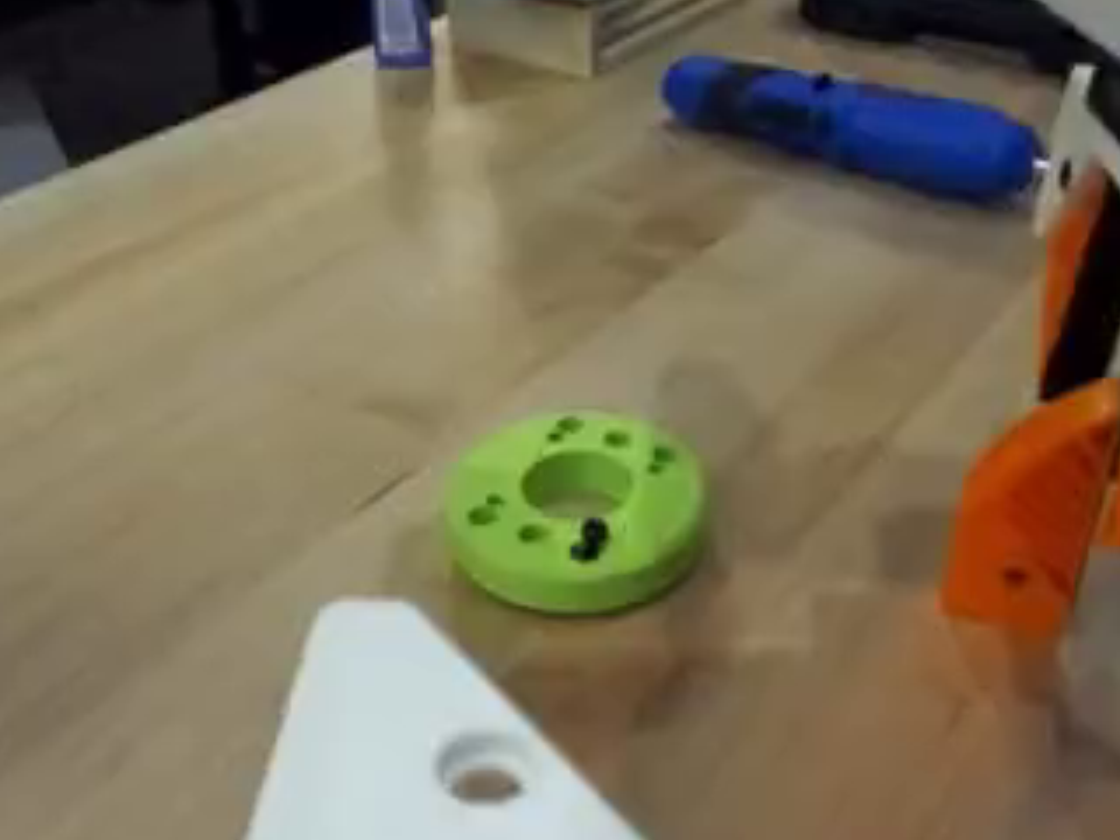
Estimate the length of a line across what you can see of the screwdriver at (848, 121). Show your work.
Physical size ≈ 4.6 cm
Endpoints: (839, 171), (856, 81)
Apparent size = √((856 - 839)² + (171 - 81)²) = 92 px
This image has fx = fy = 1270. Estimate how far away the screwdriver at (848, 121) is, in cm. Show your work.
Distance = focal length × physical size / apparent size = 1270 × 4.6 / 92 = 63.5 cm
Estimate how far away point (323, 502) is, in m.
0.453
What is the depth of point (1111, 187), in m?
0.357
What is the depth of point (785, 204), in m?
0.644
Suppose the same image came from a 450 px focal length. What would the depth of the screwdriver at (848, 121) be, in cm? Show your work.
Distance = focal length × physical size / apparent size = 450 × 4.6 / 92 = 22.5 cm
